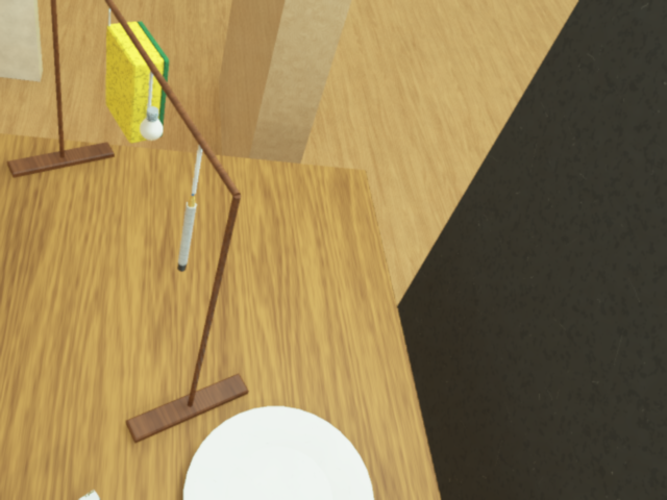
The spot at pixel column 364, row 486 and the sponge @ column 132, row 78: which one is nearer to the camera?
The sponge @ column 132, row 78.
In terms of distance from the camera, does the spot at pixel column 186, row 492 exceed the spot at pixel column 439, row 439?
Nope.
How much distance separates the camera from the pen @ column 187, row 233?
Roughly 69.1 cm.
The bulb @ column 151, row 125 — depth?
Roughly 69.1 cm.
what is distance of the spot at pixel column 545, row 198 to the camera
Roughly 109.9 cm.
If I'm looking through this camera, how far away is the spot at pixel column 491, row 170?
Roughly 127.4 cm.
